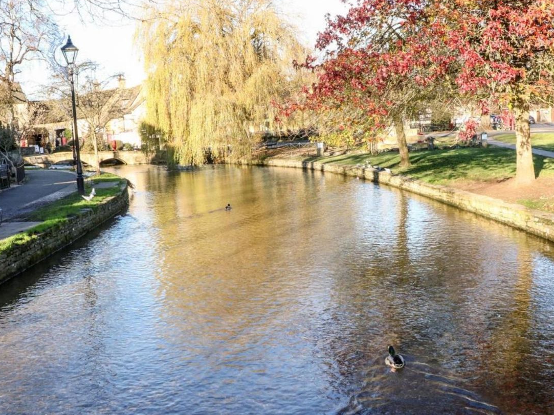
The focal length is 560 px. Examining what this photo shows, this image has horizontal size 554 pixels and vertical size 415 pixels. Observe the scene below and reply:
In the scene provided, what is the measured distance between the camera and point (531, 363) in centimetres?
706

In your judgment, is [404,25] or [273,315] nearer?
[273,315]

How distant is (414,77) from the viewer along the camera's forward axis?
16913 millimetres

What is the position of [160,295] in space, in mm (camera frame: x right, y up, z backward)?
(-2233, -1679, -10702)

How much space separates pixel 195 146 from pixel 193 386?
104 ft

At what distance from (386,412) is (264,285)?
5.00 m

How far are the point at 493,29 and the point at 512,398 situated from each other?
10.7m

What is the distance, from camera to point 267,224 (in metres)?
17.4

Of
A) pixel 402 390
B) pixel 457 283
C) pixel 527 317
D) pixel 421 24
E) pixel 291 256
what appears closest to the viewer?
pixel 402 390

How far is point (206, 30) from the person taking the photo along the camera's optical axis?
1489 inches

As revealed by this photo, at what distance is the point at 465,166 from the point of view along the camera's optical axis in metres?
24.3

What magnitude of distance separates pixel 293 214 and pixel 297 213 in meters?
0.18

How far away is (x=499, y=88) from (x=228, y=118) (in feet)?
81.2

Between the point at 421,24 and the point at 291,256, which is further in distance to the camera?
the point at 421,24

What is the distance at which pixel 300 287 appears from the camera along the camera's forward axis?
35.0 feet

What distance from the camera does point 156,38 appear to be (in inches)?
1525

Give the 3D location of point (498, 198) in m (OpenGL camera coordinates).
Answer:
(6.62, 0.28, -16.48)

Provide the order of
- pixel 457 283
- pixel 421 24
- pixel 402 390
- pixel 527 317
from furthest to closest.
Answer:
pixel 421 24, pixel 457 283, pixel 527 317, pixel 402 390

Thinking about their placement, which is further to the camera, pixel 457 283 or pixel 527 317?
pixel 457 283

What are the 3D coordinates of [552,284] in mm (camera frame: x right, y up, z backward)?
(5015, -1400, -10034)

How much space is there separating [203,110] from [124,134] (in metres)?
40.1

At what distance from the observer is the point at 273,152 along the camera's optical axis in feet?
151

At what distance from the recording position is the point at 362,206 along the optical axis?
19703 mm
